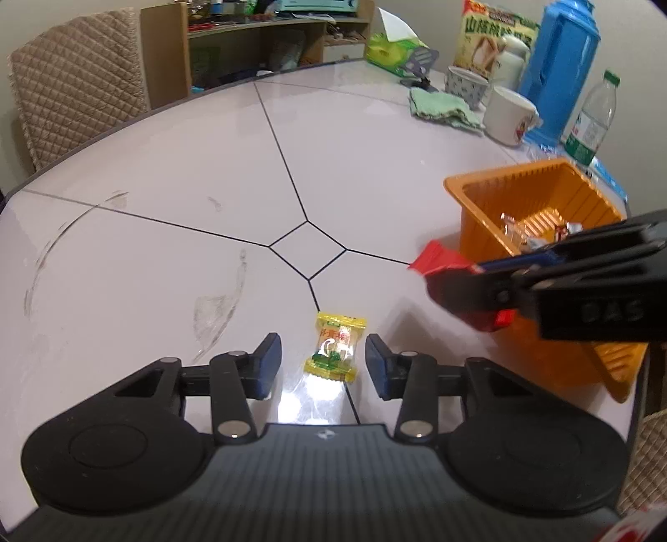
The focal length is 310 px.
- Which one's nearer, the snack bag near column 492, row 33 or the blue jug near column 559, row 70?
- The blue jug.
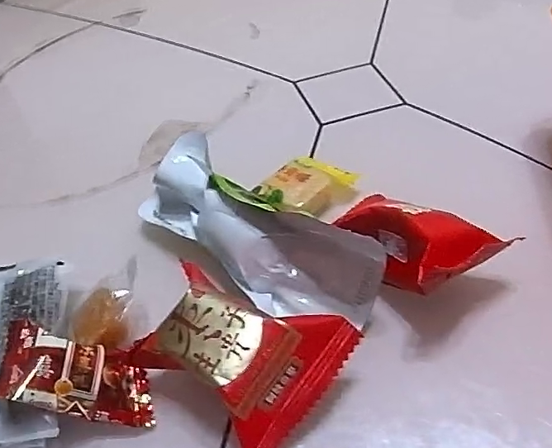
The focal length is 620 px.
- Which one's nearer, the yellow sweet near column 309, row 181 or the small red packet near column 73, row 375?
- The small red packet.
